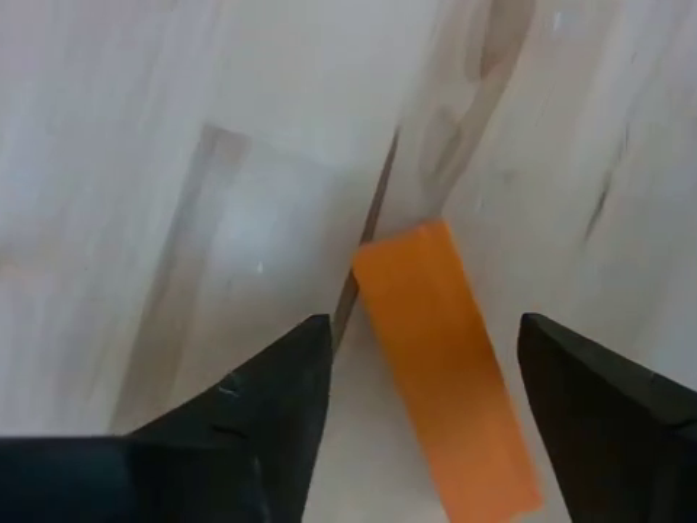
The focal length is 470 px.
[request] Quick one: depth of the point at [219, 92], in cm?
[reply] Roughly 11.4 cm.
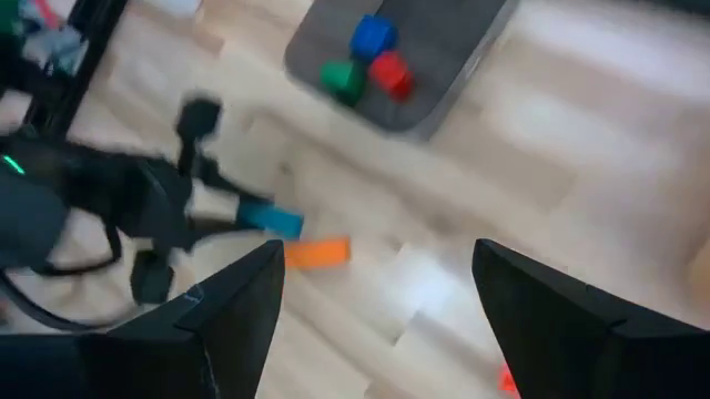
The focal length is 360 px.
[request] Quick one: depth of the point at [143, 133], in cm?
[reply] Roughly 48.4 cm.
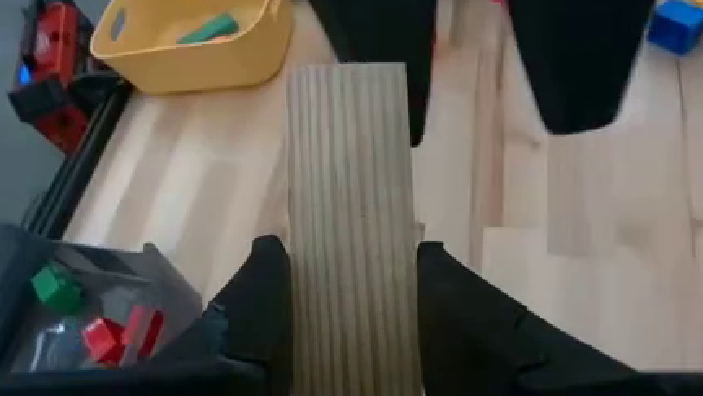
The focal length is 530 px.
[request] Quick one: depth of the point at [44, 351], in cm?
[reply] Roughly 44.9 cm.
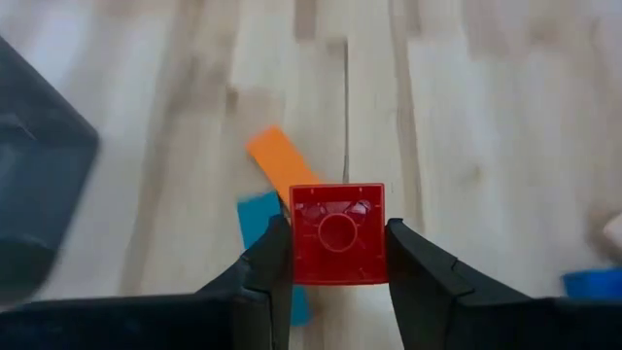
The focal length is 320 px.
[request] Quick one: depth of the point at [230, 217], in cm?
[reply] Roughly 19.1 cm.
